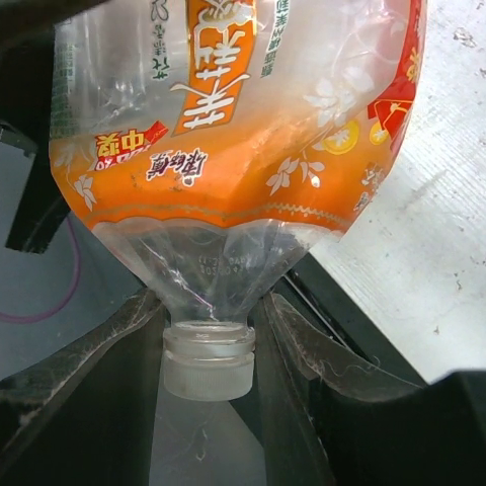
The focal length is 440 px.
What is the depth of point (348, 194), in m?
0.119
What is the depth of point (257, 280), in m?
0.121
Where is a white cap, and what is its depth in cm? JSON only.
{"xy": [207, 365], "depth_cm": 11.8}
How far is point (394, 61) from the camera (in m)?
0.109
